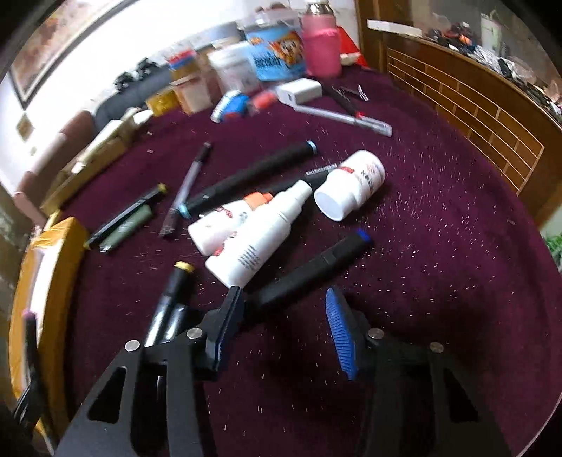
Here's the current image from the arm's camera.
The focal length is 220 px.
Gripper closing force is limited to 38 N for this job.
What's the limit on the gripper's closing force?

38 N

I want to know how far the spot at (126,229) is from the camera. Measure in mm.

about 193 mm

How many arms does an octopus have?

An octopus has eight arms.

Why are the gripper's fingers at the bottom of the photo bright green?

They aren't green; the gripper's fingers are black.

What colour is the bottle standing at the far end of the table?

The bottle at the far end is pink.

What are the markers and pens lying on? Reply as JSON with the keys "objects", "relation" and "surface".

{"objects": "markers and pens", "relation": "on", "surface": "dark purple cloth"}

Looking at this photo, what's the depth of the pen at (185,186) in mm?

about 213 mm

